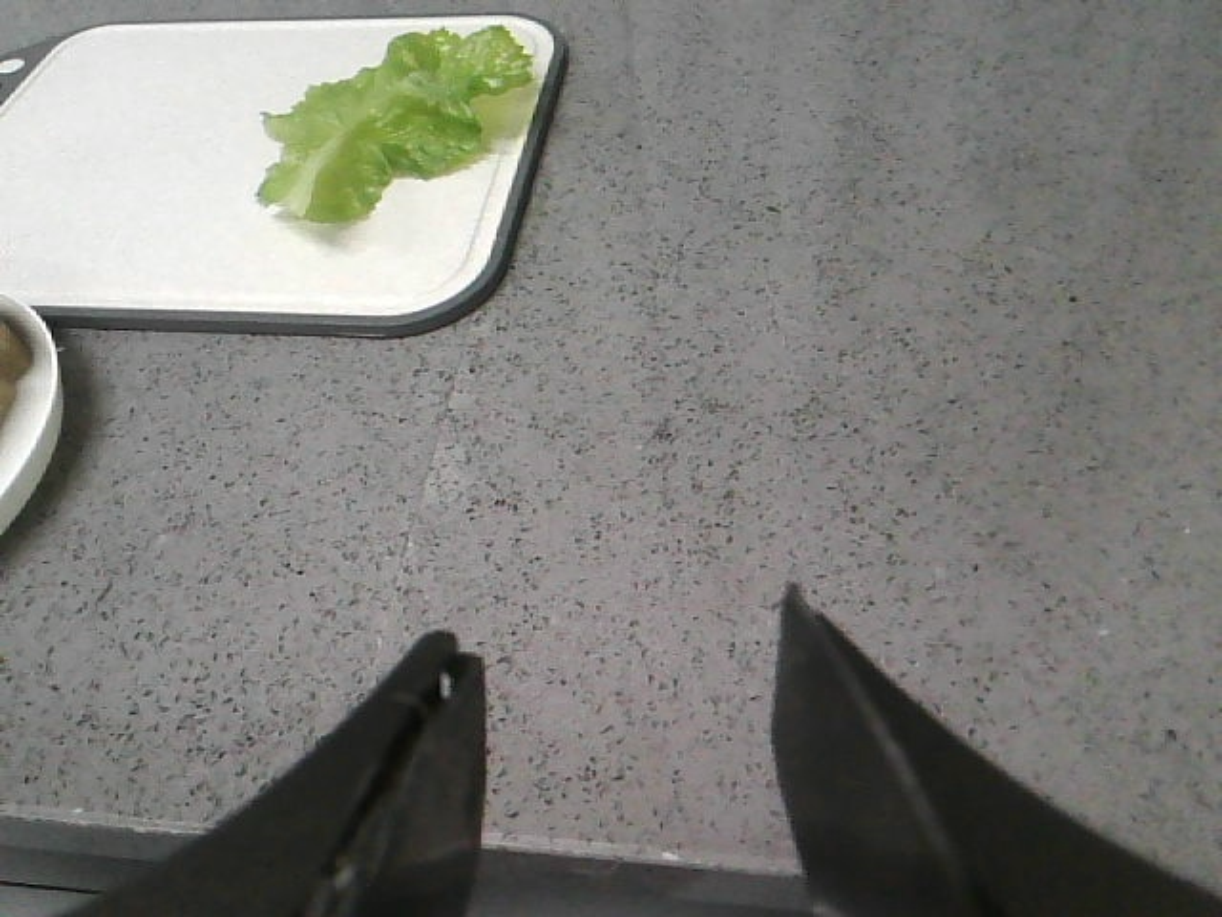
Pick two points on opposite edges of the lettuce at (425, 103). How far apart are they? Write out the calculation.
True span ≈ 14.5 cm
Opposite edges: (258, 189), (527, 52)
Span in pixels = √((527 − 258)² + (189 − 52)²) = 302 px
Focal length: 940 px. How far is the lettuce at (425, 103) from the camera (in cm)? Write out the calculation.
Depth = focal length × true span / span in pixels = 940 × 14.5 / 302 = 45.1 cm
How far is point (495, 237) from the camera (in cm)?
40.7
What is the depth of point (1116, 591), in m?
0.288
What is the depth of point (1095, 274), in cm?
37.1
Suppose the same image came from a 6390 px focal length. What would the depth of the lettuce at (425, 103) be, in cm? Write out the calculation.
Depth = focal length × true span / span in pixels = 6390 × 14.5 / 302 = 306.8 cm
